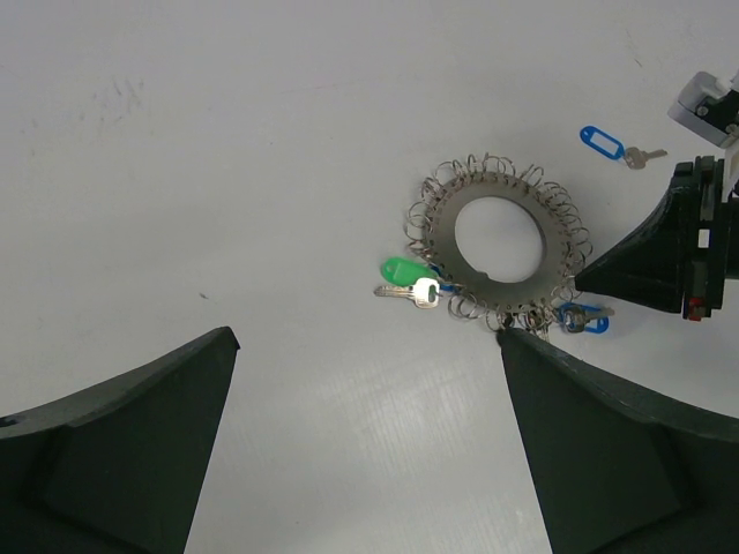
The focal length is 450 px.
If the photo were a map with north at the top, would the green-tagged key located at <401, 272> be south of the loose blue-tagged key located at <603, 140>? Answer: yes
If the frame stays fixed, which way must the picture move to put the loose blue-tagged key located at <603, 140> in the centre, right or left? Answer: left
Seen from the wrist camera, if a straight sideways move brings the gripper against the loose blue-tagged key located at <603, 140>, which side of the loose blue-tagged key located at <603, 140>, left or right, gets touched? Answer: left
